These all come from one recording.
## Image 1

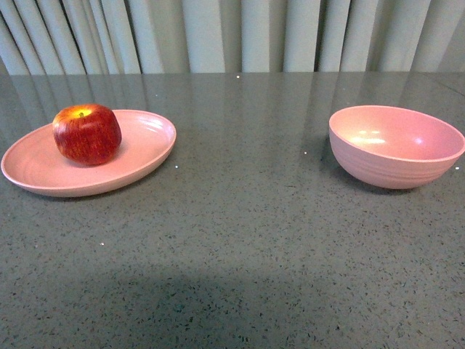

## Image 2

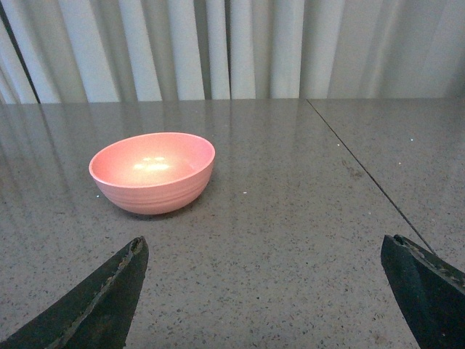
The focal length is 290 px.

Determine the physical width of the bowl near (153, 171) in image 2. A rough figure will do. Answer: 12 cm
